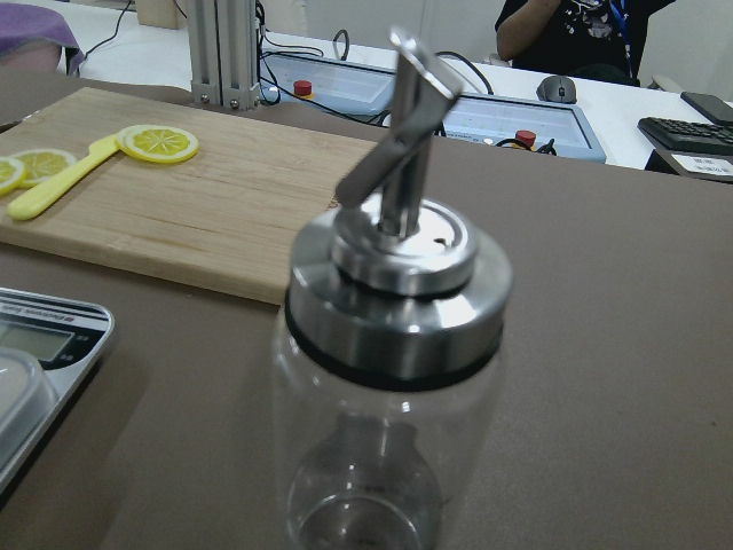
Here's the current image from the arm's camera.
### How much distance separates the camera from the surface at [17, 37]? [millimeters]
754 millimeters

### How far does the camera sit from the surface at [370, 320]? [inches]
4.1 inches

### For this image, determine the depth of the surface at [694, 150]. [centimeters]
85.6 centimeters

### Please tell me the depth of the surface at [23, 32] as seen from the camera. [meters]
0.768 meters

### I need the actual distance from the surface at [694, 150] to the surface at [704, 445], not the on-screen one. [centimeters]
72.2 centimeters

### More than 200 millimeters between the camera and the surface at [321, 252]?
Nope

